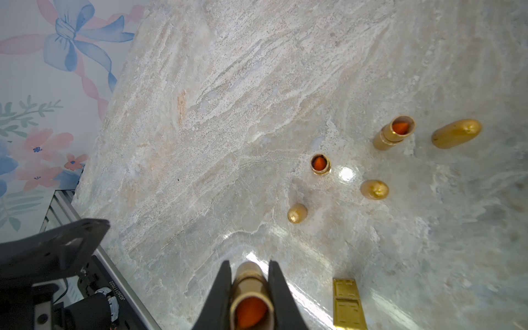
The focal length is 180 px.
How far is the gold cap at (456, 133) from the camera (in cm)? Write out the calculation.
Actual size ≈ 1.9 cm
Edge pixels: (452, 122), (460, 143)
Apparent size = sqrt((460 - 452)^2 + (143 - 122)^2) = 22 px
Depth = focal length * actual size / apparent size = 180 * 1.9 / 22 = 15.5 cm
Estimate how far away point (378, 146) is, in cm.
18.9
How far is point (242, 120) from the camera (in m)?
0.27
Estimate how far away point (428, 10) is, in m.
0.19
